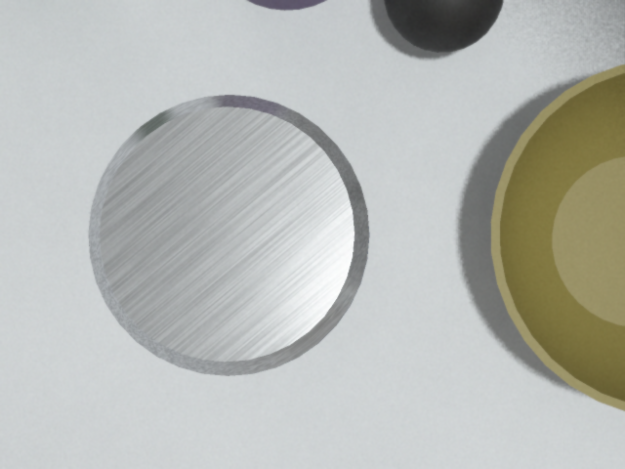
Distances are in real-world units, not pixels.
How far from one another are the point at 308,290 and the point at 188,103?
59 mm

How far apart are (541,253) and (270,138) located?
0.140 meters

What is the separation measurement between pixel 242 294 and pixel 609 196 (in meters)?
0.168

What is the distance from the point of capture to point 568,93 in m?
0.312

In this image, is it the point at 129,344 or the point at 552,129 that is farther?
the point at 129,344

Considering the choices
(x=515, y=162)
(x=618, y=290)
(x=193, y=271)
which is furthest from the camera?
(x=618, y=290)

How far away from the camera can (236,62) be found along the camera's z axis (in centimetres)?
35.3

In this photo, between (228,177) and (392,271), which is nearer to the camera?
(228,177)

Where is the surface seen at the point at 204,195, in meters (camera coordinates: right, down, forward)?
(-0.028, -0.010, 0.240)

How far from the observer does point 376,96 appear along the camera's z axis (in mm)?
351

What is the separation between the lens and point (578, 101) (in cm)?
31.8

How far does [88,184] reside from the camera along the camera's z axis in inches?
13.85

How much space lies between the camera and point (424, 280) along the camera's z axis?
347 millimetres

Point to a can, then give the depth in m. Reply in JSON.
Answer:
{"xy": [229, 234], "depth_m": 0.239}

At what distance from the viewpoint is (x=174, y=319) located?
23.8cm

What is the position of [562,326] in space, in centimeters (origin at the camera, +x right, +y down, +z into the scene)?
(8.9, 3.3, 33.1)

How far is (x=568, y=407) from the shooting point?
1.127 feet

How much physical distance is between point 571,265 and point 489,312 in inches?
1.36
